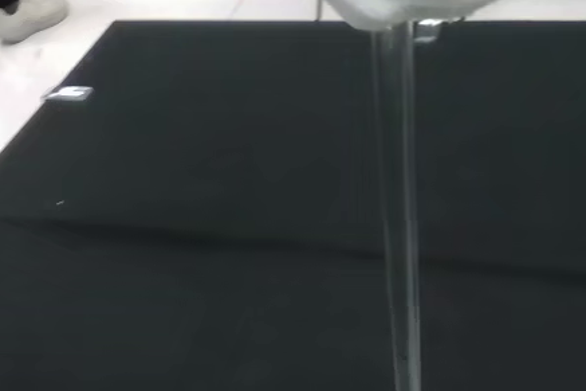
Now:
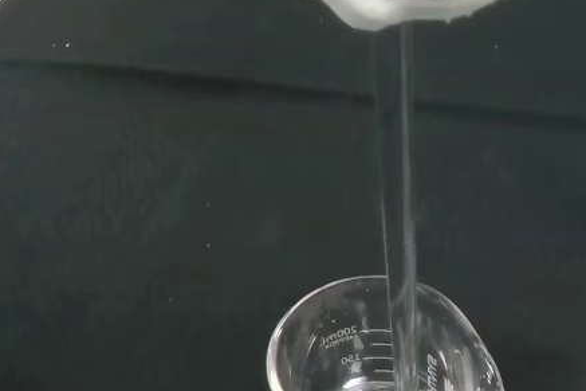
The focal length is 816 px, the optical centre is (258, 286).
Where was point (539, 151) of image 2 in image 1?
[476, 296]
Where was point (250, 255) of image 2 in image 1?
out of view
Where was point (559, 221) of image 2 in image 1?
[496, 359]
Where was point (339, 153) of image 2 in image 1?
[308, 300]
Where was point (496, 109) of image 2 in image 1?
[438, 258]
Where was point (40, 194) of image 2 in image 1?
[47, 344]
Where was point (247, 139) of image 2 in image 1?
[227, 288]
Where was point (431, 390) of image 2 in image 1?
out of view
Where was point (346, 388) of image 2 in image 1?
out of view
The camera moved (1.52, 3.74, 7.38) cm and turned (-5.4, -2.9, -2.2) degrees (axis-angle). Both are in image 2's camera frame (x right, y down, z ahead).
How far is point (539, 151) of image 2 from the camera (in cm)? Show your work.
Match in image 1: (476, 296)
Lens distortion: small
Without the rotation = (476, 296) rotated by (5.4, 2.9, 2.2) degrees = (523, 228)
Shift in y = 228 − 151 = 77 px
Pixels from centre = 228 − 286 = -58 px
Depth = (focal length × move down − pixels from centre × move ahead) ÷ shift = (816 × 3.74 − (-58) × 7.38) ÷ 77 = (3051.84 − (-428.04)) ÷ 77 = 3479.88 ÷ 77 = 45.2 cm
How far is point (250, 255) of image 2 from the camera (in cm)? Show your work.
Match in image 1: out of view, so can't triangulate
Depth ≈ 43.7 cm
